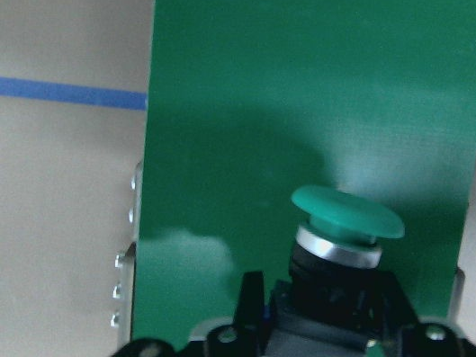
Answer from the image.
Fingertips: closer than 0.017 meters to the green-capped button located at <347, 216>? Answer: No.
